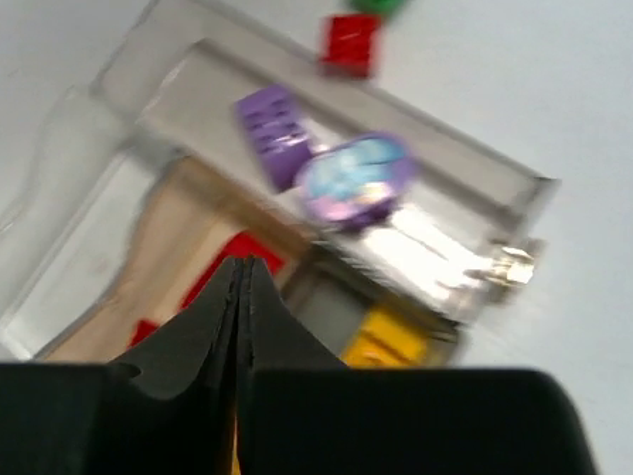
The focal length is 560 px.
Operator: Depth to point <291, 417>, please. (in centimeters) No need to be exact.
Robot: around 3cm
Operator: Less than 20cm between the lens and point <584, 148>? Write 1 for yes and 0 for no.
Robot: 0
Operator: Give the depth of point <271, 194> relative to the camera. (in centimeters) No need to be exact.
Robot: around 33cm
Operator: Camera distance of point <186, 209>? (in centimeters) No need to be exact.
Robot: around 33cm
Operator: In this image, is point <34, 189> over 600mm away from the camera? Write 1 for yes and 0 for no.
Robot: 0
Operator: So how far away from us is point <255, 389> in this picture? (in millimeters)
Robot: around 33mm
